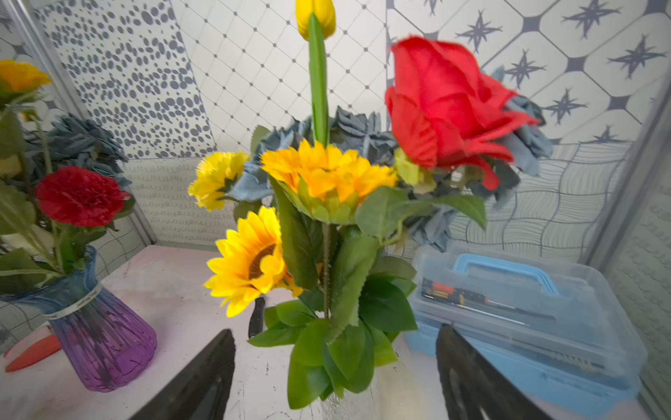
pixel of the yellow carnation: column 216, row 177
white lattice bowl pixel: Not in this picture
